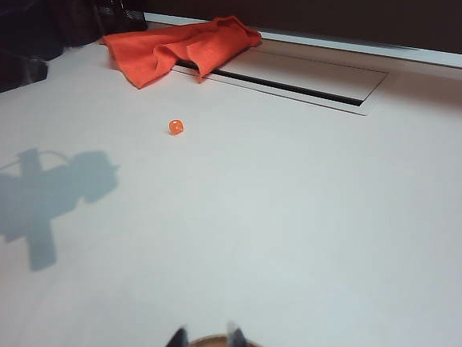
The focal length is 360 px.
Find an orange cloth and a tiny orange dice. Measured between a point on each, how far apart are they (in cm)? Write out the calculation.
Orange cloth: at (144, 56), depth ≈ 56.6 cm
Tiny orange dice: at (176, 128), depth ≈ 40.5 cm
Gap across the image ≈ 15.8 cm
Depth gap = 56.6 − 40.5 = 16.1 cm
Total distance = √(gap across the image² + depth gap²) = √(15.8² + 16.1²) = 22.6 cm
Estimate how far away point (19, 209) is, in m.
0.340
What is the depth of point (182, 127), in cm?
41.2
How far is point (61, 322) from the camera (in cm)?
24.7
